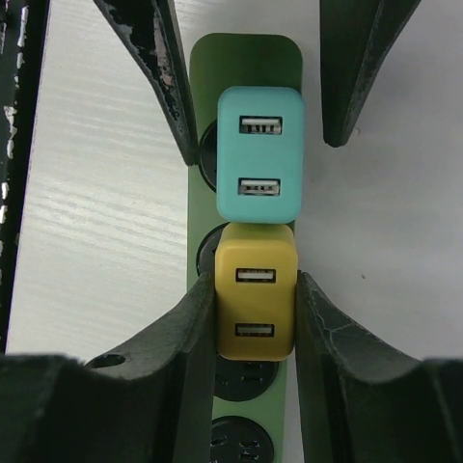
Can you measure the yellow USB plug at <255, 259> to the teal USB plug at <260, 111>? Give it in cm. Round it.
About 4 cm.
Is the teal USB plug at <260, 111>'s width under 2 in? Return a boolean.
True
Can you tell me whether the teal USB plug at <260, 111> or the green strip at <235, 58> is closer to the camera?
It's the teal USB plug.
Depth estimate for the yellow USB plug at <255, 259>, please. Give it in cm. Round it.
13 cm.
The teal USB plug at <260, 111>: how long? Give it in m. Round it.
I'd say 0.04 m.
